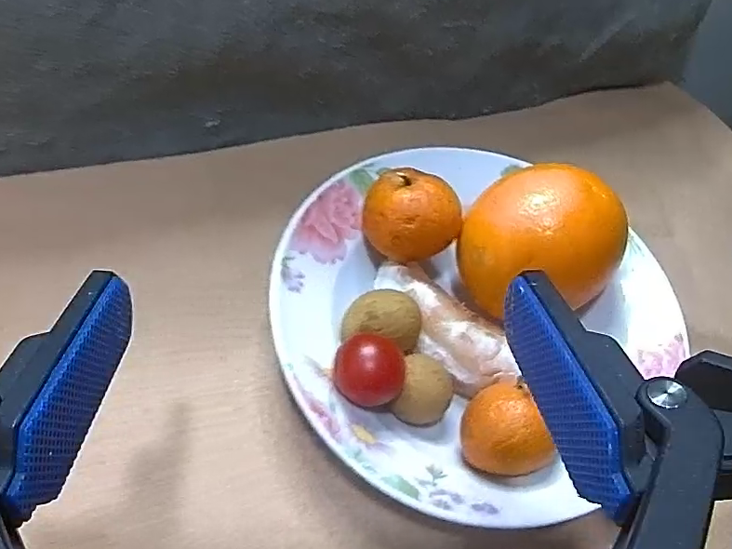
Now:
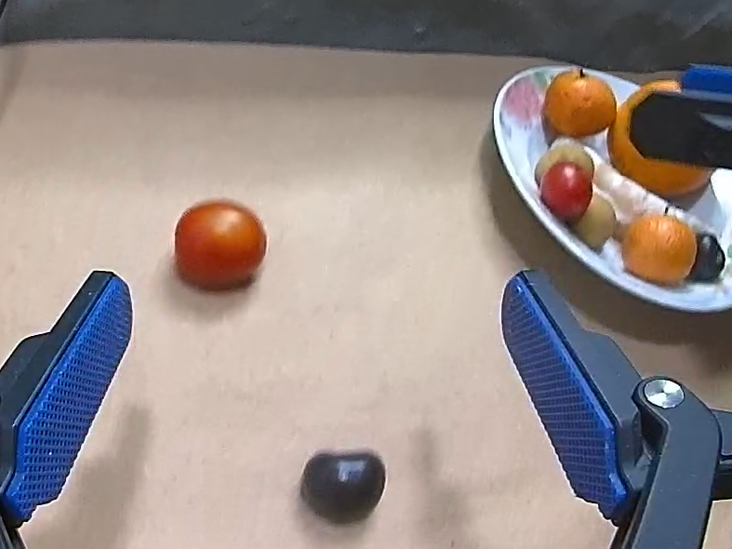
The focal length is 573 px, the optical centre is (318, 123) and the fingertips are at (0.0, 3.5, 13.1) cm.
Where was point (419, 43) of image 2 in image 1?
[216, 138]
